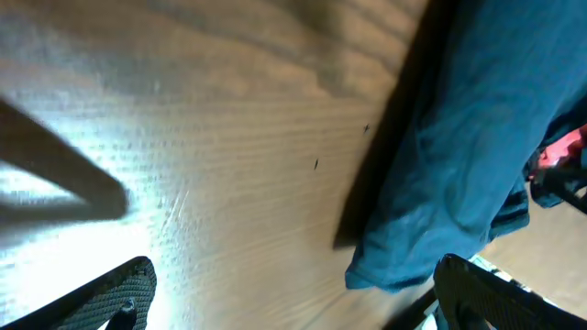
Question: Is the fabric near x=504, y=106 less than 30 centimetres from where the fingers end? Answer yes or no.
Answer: Yes

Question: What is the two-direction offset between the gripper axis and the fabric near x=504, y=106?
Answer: Right 10.8 centimetres / up 3.3 centimetres

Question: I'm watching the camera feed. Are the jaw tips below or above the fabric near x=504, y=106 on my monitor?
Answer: Below

